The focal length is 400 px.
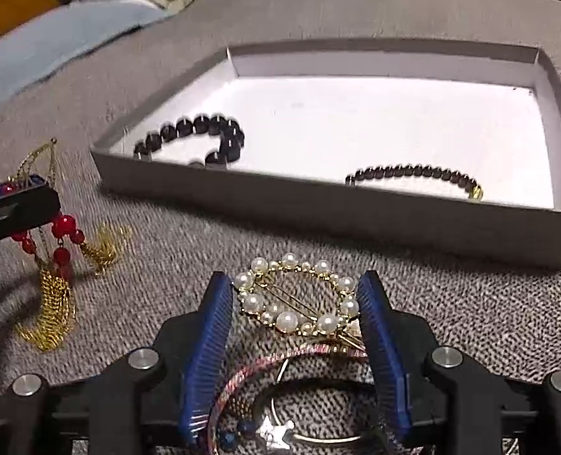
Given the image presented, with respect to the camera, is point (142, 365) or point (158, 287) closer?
point (142, 365)

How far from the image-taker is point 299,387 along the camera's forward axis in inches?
5.34

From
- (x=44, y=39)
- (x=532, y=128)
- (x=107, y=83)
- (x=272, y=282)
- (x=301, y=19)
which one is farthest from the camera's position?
(x=44, y=39)

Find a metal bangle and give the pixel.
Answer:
(329, 441)

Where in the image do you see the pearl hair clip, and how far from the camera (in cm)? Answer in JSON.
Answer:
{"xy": [297, 304], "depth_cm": 12.4}

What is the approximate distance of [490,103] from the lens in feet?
0.843

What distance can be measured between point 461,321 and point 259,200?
0.367 feet

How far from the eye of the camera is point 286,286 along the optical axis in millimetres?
130

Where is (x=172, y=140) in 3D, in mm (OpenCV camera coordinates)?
(-86, -68, 304)

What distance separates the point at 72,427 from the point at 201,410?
0.028 metres

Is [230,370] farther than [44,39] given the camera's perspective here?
No

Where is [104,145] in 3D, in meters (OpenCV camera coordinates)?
(-0.129, -0.057, 0.267)

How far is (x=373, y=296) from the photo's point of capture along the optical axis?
106 millimetres

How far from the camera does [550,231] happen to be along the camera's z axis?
0.135 metres

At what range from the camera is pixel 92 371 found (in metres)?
0.151

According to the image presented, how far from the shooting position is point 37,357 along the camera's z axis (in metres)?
0.158

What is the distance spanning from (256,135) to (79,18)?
2.158 feet

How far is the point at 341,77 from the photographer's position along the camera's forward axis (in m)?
0.335

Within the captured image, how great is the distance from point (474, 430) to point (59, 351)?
17.2 centimetres
